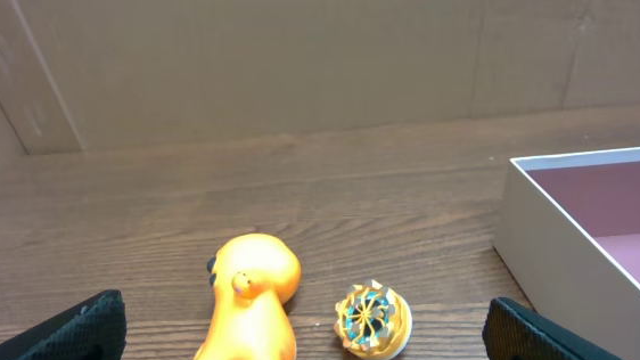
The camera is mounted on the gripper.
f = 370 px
<question>What's the grasp width for the gold-and-blue round toy located at x=374, y=321? Round it. Reply in plain English.</question>
<answer>roughly 5 cm</answer>
<question>Any idea how far the orange dinosaur toy located at x=251, y=309 is from the gold-and-blue round toy located at x=374, y=321? Round it. Reply in plain English.</question>
<answer>Estimated: 8 cm.</answer>
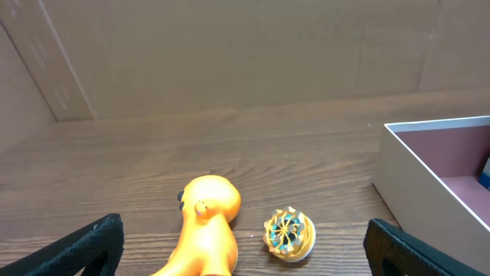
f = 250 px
<question>What's the grasp width for the small round gold toy located at x=290, y=233? Round it. Reply in plain English.</question>
<answer>roughly 5 cm</answer>
<question>Any idea how far the small round gold toy located at x=290, y=233 is from the orange dinosaur toy located at x=207, y=221? Round it. Reply in plain English.</question>
<answer>Estimated: 8 cm.</answer>
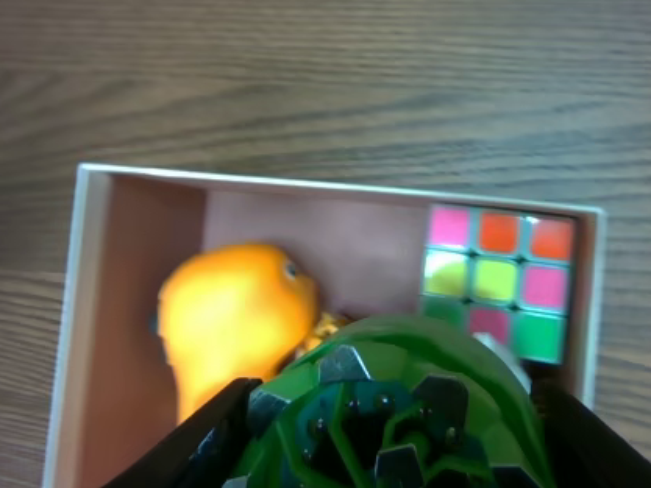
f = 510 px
<question>Any idea how far the dark green faceted toy located at x=395, y=390 is from the coloured cube located at x=498, y=279? Round it. Reply in plain English.</question>
<answer>Estimated: 12 cm.</answer>
